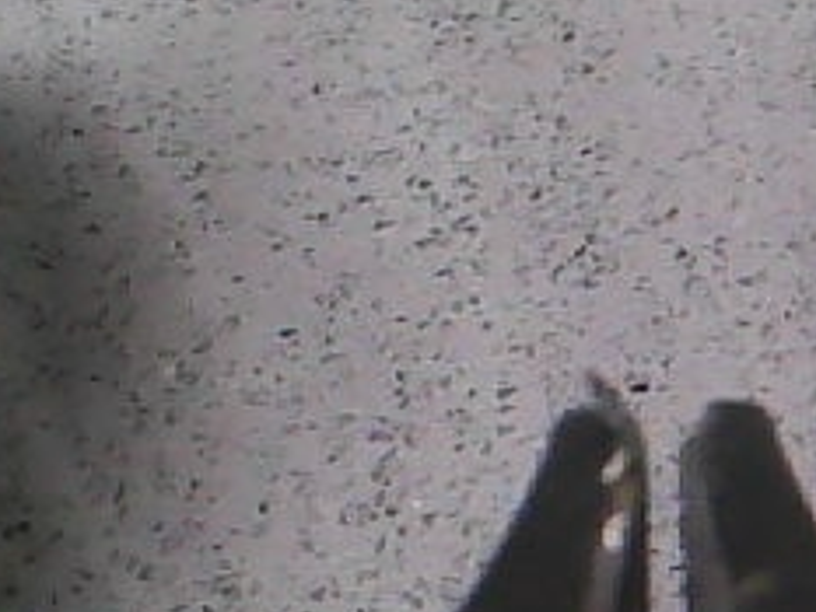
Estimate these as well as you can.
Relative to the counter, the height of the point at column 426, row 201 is 0 mm.
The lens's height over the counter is 208 mm.
